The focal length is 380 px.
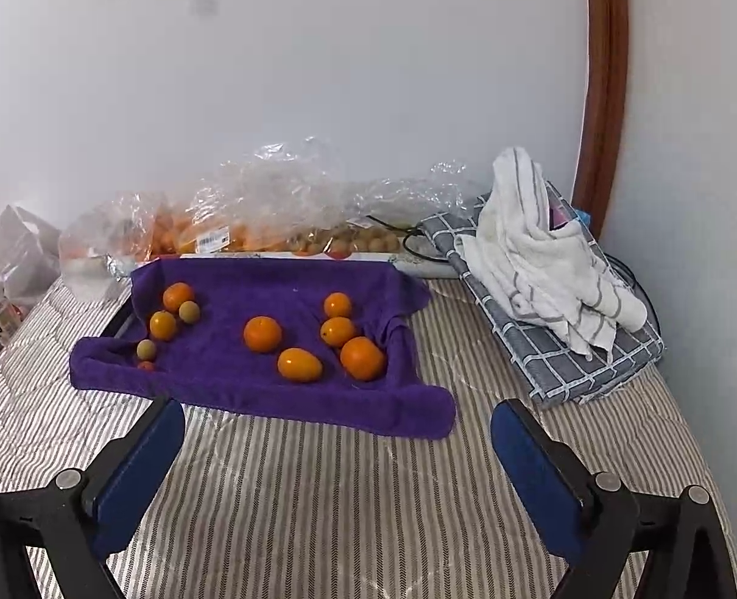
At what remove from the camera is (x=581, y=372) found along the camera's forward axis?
13.14 inches

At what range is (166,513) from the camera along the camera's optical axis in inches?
9.12

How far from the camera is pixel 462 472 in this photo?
27.9 cm

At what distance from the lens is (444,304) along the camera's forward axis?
45.7 cm

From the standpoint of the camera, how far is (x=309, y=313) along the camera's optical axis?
429mm

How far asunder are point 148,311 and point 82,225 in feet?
0.771

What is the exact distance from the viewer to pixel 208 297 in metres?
0.449

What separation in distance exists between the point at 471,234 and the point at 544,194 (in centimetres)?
11.5

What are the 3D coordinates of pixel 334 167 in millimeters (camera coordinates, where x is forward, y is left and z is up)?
(497, 45, 182)

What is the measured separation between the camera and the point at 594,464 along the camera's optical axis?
0.894ft

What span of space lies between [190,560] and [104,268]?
45.9cm

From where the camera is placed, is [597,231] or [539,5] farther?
[597,231]

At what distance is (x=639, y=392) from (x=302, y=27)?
652 mm

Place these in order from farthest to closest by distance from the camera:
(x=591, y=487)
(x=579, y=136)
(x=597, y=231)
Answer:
1. (x=597, y=231)
2. (x=579, y=136)
3. (x=591, y=487)

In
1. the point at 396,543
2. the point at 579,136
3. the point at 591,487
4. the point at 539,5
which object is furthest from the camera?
the point at 579,136

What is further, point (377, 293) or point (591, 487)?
point (377, 293)

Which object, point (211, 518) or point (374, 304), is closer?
point (211, 518)

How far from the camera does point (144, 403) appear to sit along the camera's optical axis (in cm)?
32.0

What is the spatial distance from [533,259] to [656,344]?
20.7 centimetres

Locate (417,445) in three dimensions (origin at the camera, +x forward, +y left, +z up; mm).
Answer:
(301, -43, -124)

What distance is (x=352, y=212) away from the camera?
0.490m

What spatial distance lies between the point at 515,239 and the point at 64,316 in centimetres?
61.5

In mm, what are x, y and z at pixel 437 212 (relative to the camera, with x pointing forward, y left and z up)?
(521, -100, 123)
